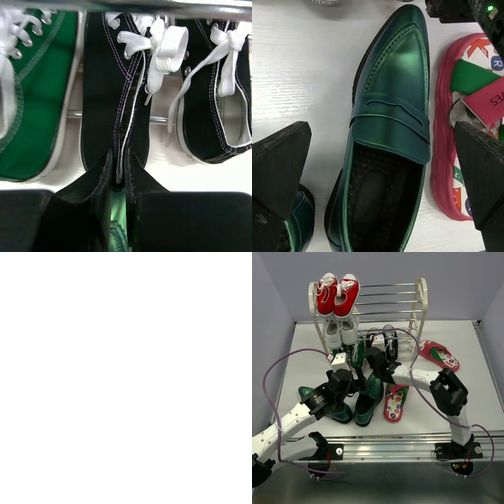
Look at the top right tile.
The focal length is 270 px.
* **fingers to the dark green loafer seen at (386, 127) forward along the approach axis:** 5.7 centimetres
